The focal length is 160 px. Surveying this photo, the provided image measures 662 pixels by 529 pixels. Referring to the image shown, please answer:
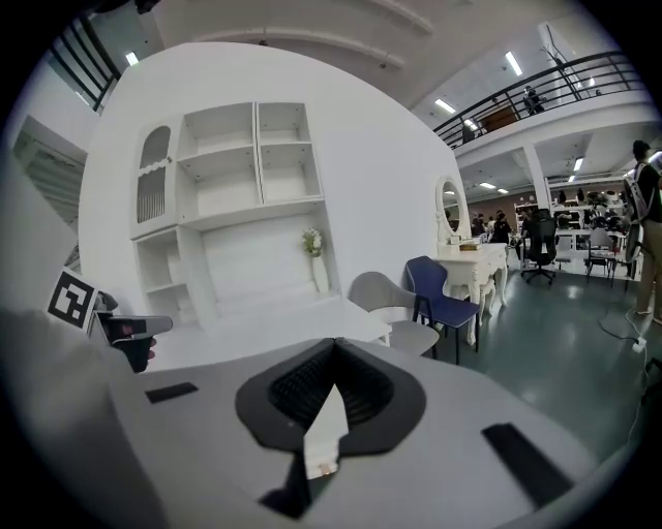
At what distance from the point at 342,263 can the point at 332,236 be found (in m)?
0.331

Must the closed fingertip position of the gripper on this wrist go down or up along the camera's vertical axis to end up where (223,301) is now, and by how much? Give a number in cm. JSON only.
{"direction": "down", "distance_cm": 15.9}

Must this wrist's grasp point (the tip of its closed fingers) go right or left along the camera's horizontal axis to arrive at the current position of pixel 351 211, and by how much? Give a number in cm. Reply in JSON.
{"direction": "right", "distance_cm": 13.1}

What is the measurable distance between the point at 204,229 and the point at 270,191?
441mm

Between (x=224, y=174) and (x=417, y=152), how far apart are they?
1675 millimetres

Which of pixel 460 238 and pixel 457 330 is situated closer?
pixel 457 330

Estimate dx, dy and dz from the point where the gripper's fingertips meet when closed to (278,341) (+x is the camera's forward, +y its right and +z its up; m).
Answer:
(0.364, -0.171, -0.200)

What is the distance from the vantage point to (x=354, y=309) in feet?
2.082

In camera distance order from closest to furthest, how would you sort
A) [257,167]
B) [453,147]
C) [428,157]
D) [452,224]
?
[257,167] < [428,157] < [452,224] < [453,147]

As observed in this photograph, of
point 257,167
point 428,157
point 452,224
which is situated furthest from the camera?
point 452,224

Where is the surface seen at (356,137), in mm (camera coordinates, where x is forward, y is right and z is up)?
(1011, 181, 984)

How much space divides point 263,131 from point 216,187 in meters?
0.480

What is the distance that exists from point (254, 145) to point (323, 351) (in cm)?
87.3

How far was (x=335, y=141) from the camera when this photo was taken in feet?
3.129

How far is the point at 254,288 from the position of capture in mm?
857

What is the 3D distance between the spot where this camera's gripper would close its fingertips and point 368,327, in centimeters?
42.3

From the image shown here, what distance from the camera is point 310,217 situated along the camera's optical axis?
94.5 cm

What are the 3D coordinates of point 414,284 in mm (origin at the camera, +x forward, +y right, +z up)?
(1100, 614, -151)

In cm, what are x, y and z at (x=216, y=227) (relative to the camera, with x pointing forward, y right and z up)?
(75.2, -65.4, 20.8)

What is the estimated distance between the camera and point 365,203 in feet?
3.496

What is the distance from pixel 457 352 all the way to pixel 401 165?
155.0 centimetres

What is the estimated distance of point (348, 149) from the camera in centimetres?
99.2

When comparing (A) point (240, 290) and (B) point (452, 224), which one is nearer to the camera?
(A) point (240, 290)

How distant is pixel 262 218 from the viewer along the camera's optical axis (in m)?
0.829

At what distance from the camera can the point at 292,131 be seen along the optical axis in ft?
2.808

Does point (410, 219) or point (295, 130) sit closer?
point (295, 130)

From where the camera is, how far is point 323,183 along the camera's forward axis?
0.724 metres
